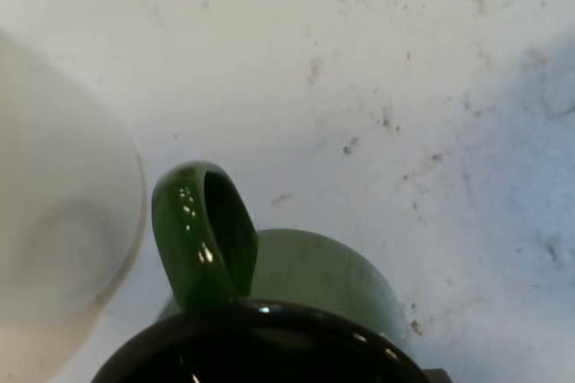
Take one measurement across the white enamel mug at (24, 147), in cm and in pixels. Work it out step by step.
True size ≈ 9.5 cm
Endpoints: (24, 48), (24, 320)
Apparent size = 320 − 48 = 272 px
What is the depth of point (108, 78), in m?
0.295
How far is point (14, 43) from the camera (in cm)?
22.8
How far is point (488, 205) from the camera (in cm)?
24.5
